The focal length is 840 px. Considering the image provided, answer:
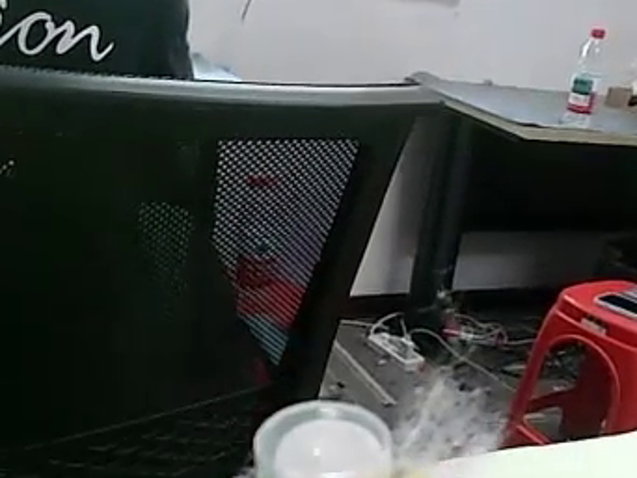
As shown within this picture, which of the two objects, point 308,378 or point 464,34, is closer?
point 308,378

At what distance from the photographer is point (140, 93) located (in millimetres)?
465

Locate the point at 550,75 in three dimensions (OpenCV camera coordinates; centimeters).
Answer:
(61.6, -43.2, 226.8)

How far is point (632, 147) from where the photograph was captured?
2.111 m

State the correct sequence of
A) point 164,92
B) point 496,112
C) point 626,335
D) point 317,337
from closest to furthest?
point 164,92 < point 317,337 < point 626,335 < point 496,112

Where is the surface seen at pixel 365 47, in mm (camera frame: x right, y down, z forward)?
(116, -462, 2094)

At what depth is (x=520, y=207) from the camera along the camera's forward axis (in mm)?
2149

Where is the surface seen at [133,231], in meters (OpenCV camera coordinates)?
(-0.110, -0.004, 0.506)

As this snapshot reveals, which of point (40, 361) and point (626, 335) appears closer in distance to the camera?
point (40, 361)

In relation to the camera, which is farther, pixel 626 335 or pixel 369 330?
pixel 369 330

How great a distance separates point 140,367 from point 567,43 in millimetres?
1957

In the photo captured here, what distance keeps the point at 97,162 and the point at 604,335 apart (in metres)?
1.218

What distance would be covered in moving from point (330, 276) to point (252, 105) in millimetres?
133

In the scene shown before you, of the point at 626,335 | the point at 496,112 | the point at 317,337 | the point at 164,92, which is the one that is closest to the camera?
the point at 164,92

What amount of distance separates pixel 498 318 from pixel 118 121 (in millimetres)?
1952

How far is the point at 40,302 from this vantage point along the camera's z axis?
19.98 inches

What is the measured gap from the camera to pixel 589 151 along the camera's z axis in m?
2.125

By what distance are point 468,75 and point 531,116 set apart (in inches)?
14.92

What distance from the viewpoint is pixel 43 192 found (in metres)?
0.477

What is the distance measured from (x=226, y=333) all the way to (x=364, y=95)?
0.602 ft

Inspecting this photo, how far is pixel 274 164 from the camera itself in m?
0.515

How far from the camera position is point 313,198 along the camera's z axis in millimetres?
533

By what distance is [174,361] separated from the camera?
1.844 feet
